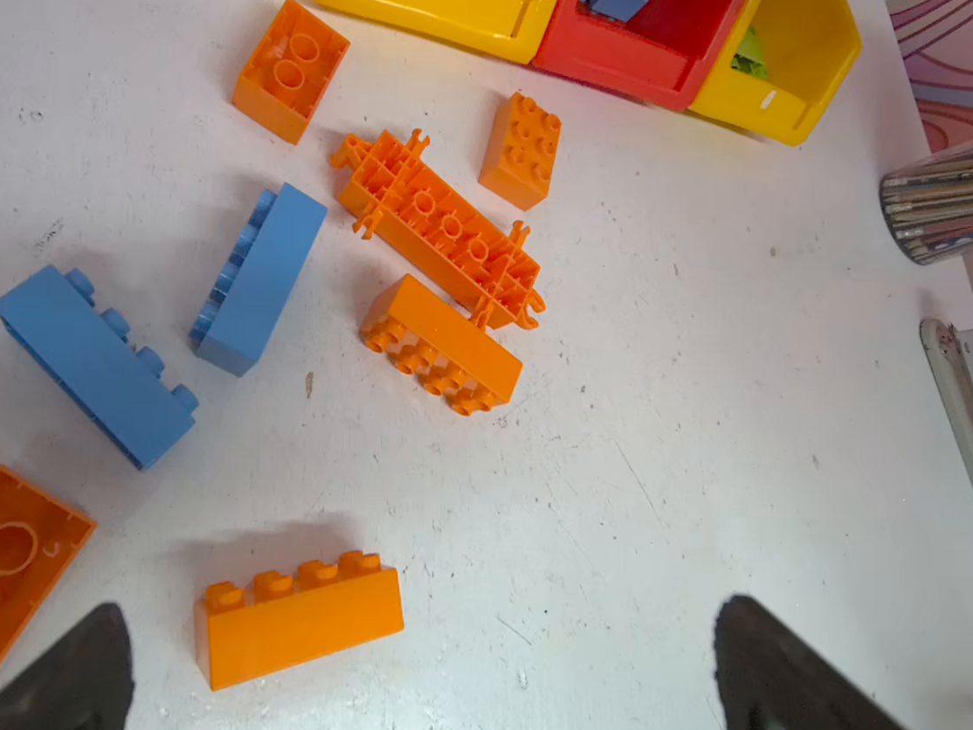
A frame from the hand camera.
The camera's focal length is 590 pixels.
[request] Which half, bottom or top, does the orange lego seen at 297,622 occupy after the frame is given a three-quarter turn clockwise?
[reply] Bottom.
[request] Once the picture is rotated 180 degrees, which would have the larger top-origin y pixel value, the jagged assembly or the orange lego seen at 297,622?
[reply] The jagged assembly.
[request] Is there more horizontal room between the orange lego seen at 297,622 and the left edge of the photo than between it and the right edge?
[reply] No.
